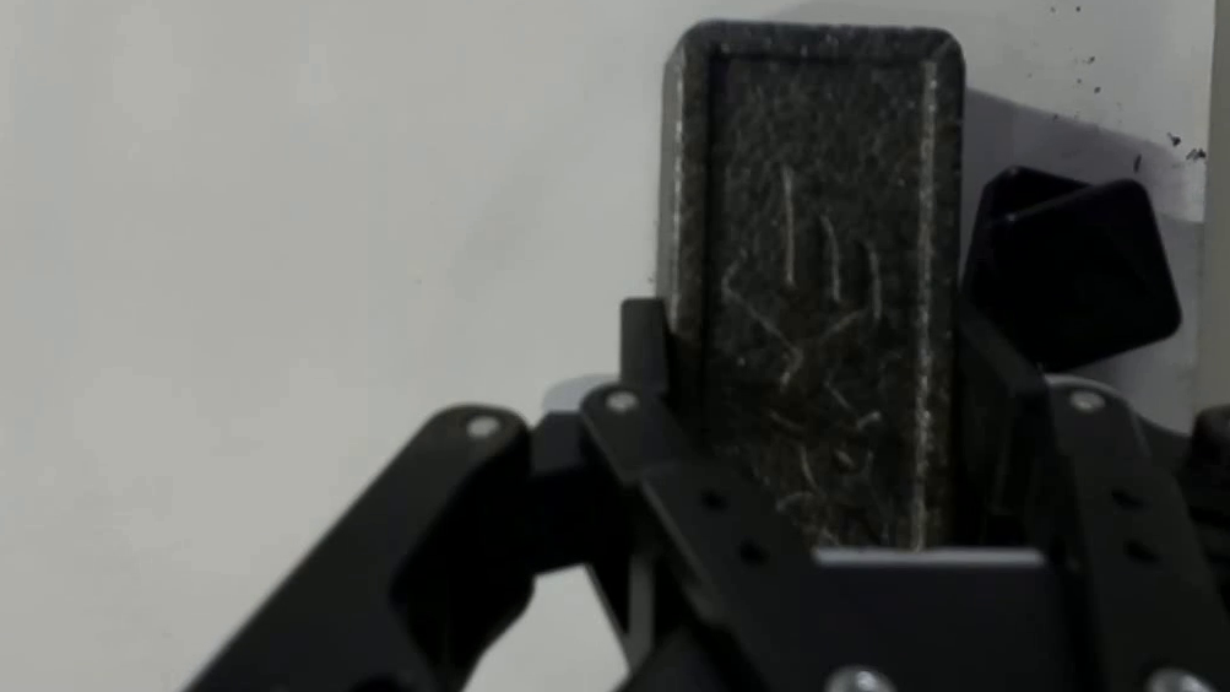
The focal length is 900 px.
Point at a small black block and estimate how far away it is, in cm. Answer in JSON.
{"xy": [1077, 275], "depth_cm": 17.2}
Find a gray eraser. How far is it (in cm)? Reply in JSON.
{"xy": [819, 166], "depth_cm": 15.1}
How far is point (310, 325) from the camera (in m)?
0.175
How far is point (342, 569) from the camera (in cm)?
9.2
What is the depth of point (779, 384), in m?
0.150
